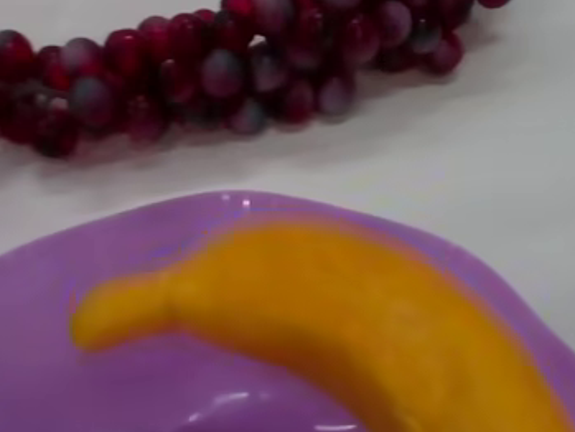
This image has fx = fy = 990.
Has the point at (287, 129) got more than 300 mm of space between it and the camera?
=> Yes.
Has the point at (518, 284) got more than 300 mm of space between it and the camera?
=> Yes.
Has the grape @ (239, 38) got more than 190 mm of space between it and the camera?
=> Yes.
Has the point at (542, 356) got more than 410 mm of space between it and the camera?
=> No.
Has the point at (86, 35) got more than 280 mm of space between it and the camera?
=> Yes.
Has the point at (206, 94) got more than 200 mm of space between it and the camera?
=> Yes.
